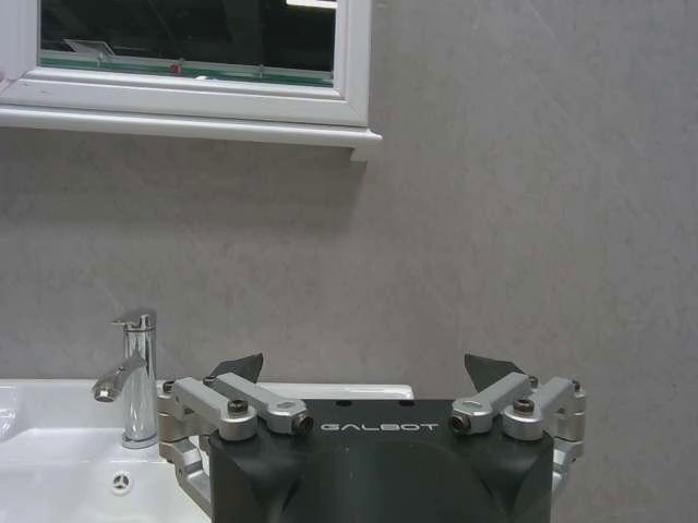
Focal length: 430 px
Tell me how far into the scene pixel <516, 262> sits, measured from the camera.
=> It's 71.8 centimetres away.
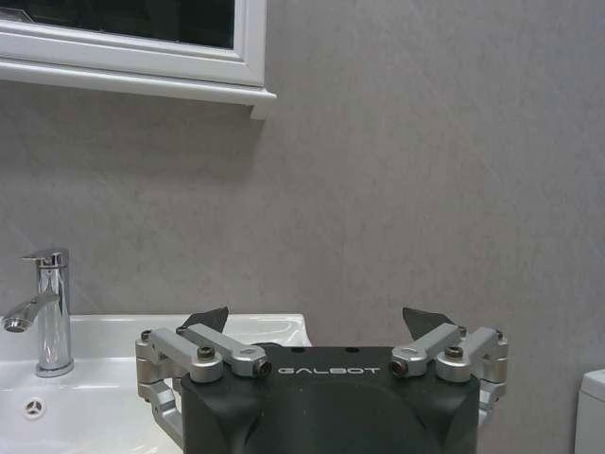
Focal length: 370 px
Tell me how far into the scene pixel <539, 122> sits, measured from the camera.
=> It's 80.5 centimetres away.
